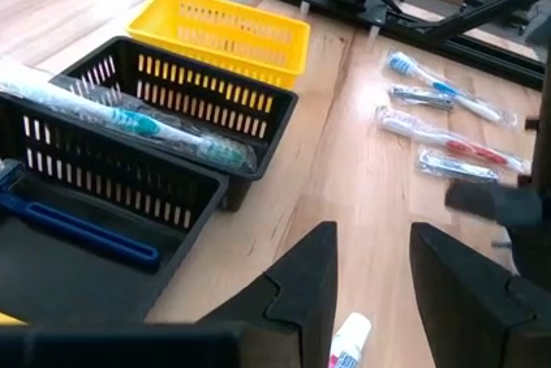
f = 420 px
Toward which side edge of the image should the wrapped teal toothbrush located at (113, 115) be moved to line up with the gripper? Answer: right
In image coordinates, is the white toothpaste tube located at (345, 352) located right or left of the blue razor located at (42, 213)? Answer: right
If we drive the gripper forward 390 mm, do the fingertips go past the point where they'd be even with the wrapped teal toothbrush located at (113, 115)? Yes or no? Answer: yes
